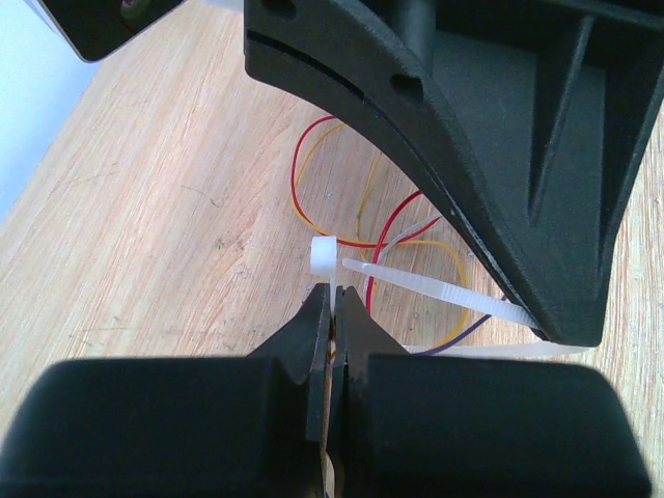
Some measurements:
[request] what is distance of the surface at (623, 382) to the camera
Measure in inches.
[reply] Close to 6.6 inches.
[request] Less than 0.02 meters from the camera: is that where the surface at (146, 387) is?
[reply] No.
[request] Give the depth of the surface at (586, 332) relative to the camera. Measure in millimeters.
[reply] Roughly 102 millimeters.
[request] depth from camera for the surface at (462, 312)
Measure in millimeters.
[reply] I'd estimate 210 millimeters.
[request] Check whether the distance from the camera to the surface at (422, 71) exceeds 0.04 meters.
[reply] Yes.
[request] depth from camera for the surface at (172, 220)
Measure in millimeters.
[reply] About 342 millimeters from the camera.
